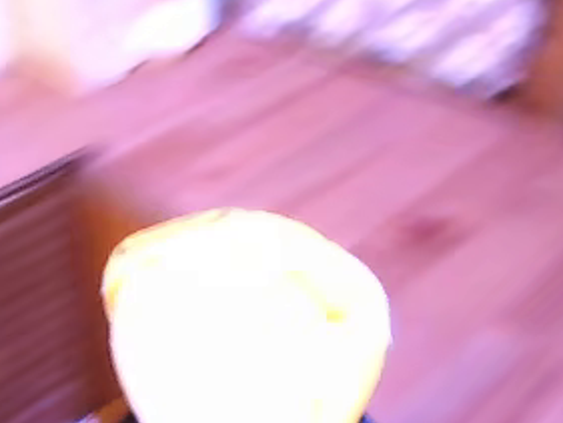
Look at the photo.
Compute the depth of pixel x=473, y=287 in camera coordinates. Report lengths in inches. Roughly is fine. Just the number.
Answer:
20
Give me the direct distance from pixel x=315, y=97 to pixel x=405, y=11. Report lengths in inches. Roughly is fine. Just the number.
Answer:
4
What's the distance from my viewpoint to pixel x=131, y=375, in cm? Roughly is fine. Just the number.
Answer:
9
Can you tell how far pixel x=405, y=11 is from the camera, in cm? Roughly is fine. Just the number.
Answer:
72
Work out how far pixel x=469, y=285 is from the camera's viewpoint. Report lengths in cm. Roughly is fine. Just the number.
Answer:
50
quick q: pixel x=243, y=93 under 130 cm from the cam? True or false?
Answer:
True
